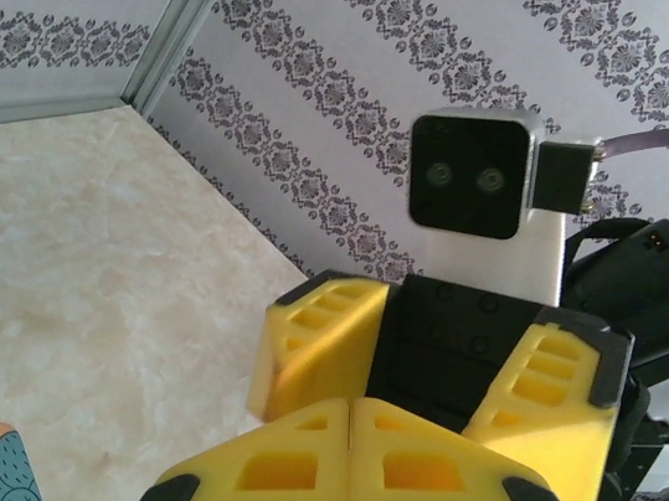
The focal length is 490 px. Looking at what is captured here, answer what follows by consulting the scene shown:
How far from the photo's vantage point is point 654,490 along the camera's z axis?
267 mm

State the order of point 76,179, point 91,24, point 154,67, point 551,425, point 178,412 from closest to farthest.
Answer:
point 551,425, point 178,412, point 76,179, point 91,24, point 154,67

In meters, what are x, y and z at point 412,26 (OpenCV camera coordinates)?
(0.099, -0.284, 0.611)

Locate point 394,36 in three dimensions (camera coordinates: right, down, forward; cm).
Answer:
(7.7, -27.6, 62.3)

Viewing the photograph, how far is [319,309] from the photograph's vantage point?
0.482 ft

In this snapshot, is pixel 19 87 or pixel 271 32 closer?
pixel 19 87

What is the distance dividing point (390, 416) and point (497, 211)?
0.104 metres

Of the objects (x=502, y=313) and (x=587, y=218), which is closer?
(x=502, y=313)

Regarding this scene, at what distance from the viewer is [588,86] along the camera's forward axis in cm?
56.9

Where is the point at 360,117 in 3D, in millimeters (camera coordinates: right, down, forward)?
(37, -185, 676)

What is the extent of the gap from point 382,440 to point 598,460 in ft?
0.187

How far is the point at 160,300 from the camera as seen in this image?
516mm

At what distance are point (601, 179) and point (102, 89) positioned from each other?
0.693m

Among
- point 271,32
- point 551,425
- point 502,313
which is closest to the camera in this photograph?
point 551,425

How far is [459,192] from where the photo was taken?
0.170m

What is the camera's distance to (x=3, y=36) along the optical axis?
51.5cm

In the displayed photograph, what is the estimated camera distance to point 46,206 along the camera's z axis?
19.72 inches

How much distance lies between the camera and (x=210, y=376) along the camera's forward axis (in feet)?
1.615

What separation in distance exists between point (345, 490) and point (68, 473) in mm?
378

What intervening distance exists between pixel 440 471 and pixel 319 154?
26.30 inches

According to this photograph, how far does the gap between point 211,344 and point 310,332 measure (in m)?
0.413

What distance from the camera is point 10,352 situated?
38.6 centimetres

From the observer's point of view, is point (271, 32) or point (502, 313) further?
point (271, 32)
